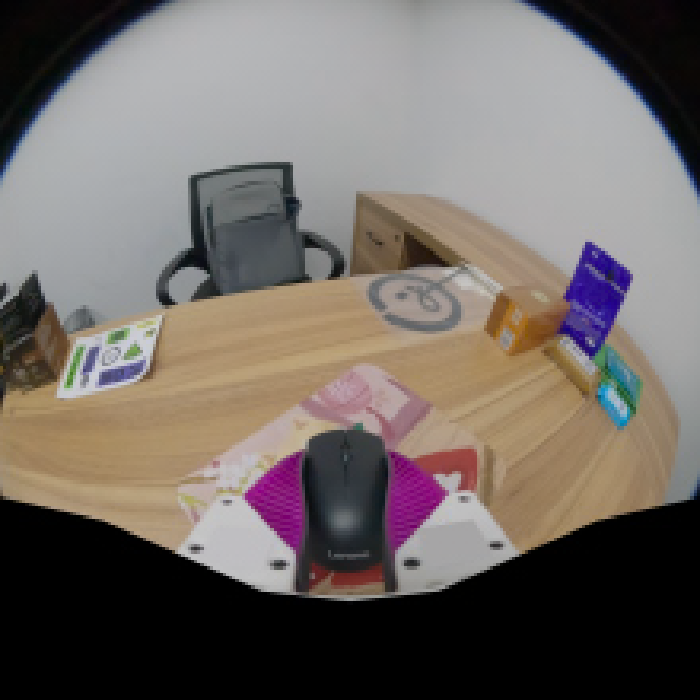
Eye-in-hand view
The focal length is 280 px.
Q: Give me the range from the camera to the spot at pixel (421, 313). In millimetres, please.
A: The depth is 415 mm.
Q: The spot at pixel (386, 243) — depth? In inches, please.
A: Somewhere near 37.9 in.
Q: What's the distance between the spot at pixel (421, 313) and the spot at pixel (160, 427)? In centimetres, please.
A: Straight line: 38.2 cm.
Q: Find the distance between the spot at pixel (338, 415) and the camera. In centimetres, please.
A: Depth: 26.8 cm.
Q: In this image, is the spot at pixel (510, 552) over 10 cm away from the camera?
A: No.
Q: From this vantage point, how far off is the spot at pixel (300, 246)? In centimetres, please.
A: 91.1 cm, roughly.
